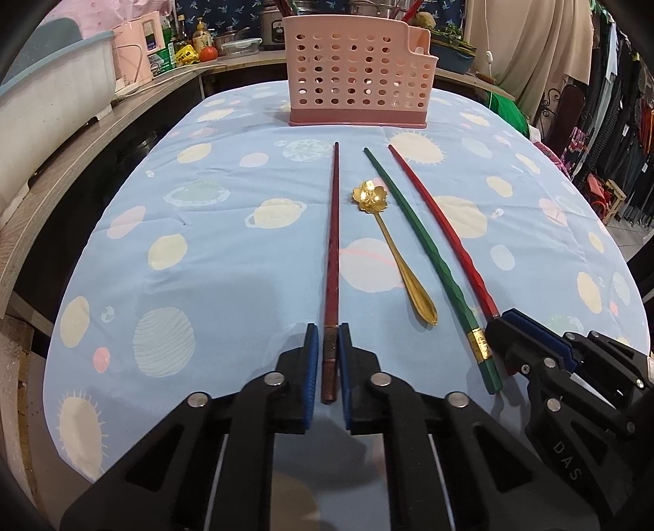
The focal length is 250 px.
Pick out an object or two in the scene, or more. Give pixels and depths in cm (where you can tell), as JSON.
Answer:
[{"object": "wooden shelf", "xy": [82, 135]}, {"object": "gold flower-bowl spoon", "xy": [388, 241], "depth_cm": 16.8}, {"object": "pink perforated utensil holder", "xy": [357, 69], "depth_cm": 22.1}, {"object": "white tub", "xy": [49, 94]}, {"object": "dark red chopstick", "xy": [334, 244], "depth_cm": 16.5}]

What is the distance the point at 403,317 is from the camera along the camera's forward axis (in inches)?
5.33

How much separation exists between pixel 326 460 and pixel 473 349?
0.325ft

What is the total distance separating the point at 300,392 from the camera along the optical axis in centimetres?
7.6

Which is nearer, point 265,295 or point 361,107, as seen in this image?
point 265,295

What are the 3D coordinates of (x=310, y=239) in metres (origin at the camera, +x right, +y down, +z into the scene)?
(-0.012, -0.017, 0.169)

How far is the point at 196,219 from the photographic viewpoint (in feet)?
0.593

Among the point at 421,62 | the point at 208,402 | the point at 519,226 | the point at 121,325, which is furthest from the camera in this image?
the point at 421,62

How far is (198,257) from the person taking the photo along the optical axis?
159mm

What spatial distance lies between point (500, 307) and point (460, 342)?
4.4 cm

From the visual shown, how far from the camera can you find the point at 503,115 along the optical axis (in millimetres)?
742

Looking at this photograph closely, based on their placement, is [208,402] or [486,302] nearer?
[208,402]

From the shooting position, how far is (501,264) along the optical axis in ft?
0.517

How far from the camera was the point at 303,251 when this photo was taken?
6.39 inches

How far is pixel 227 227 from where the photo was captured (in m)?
0.175

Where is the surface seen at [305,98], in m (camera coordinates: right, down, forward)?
(-0.026, -0.199, 0.252)

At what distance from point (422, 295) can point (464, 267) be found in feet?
0.139

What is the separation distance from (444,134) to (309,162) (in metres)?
0.196
